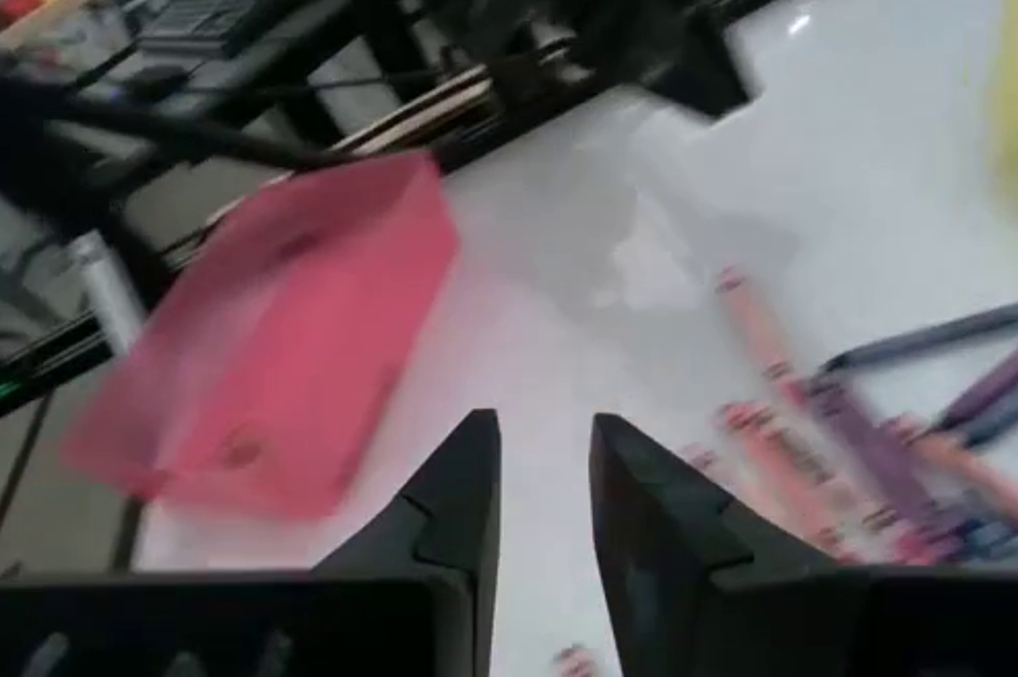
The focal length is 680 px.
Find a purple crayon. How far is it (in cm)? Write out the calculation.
Pixel: (878, 450)
Edges: (817, 380), (957, 548)
Size in pixels = √((957 − 817)² + (548 − 380)²) = 219 px
True size ≈ 8.6 cm
Depth = focal length × true size / size in pixels = 680 × 8.6 / 219 = 26.7 cm
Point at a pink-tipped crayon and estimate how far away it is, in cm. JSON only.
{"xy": [750, 314], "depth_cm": 35.7}
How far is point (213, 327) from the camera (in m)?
0.516
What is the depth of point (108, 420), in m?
0.437
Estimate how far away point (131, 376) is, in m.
0.456
